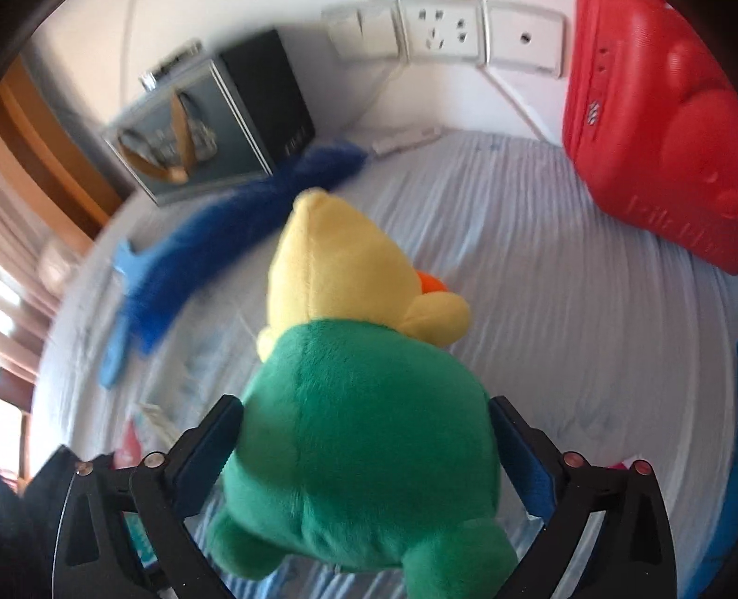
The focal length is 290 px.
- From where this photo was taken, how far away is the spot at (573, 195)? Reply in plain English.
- That's 218 millimetres.
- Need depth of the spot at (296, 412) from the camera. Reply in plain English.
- I'd estimate 85 millimetres.
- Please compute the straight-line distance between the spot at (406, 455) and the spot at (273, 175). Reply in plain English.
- Around 304 millimetres, point to point.
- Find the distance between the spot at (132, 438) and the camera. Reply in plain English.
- Its depth is about 179 millimetres.
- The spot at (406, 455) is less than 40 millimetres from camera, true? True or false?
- false
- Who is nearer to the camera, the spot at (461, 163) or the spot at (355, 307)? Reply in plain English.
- The spot at (355, 307) is nearer the lens.
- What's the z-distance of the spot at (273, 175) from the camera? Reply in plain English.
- It's 288 millimetres away.
